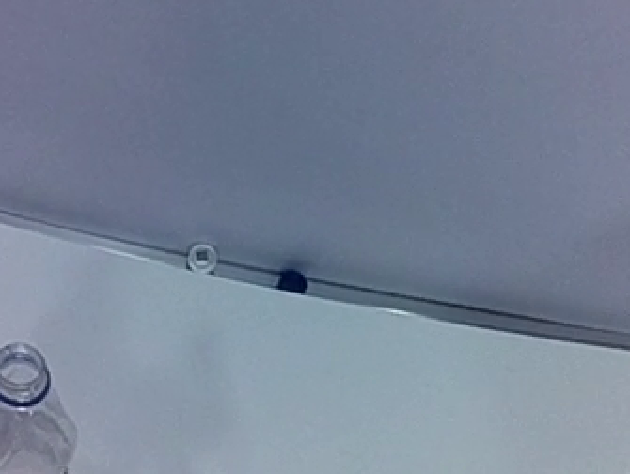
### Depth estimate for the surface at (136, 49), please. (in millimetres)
522mm.

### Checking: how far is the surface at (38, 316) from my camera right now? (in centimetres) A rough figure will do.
58cm.

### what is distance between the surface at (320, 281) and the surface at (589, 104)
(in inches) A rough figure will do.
14in.

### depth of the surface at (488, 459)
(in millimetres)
632mm.

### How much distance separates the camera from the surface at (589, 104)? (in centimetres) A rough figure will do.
58cm.

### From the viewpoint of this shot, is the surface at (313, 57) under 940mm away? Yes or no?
Yes.

